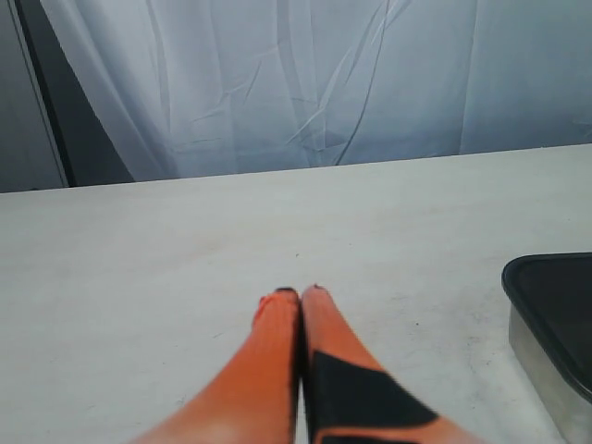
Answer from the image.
**Question:** Is distance camera to the spot at (144, 307) smaller than 90 cm? Yes or no?
**Answer:** yes

**Question:** distance camera the spot at (23, 106)
[cm] Tell me briefly.
**Answer:** Looks like 77.4 cm.

**Question:** Depth to the spot at (32, 98), please. [cm] Tell me briefly.
**Answer:** I'd estimate 76.9 cm.

**Question:** Depth estimate for the spot at (407, 66), please. [cm] Tell me briefly.
**Answer:** About 74.1 cm from the camera.

